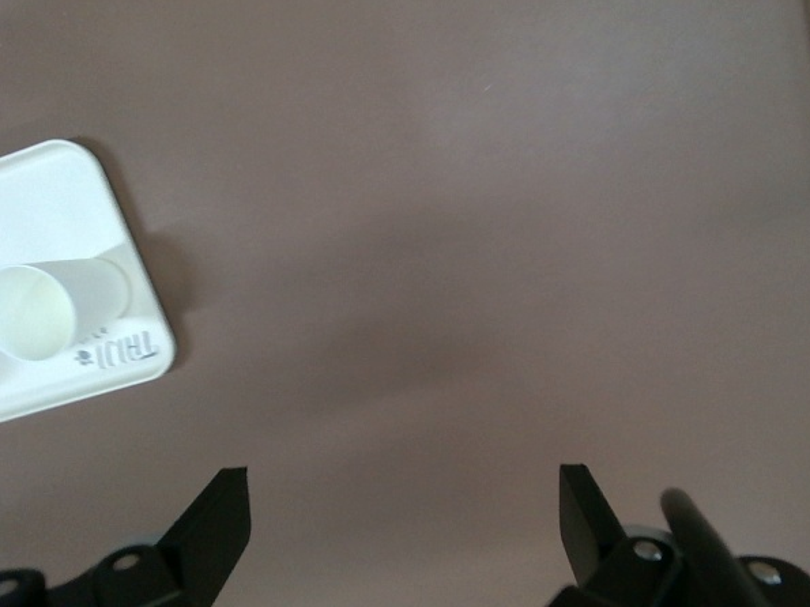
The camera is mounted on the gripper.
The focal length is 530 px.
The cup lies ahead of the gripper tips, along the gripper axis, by 24.6 cm.
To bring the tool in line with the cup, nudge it left.
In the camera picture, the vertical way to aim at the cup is up.
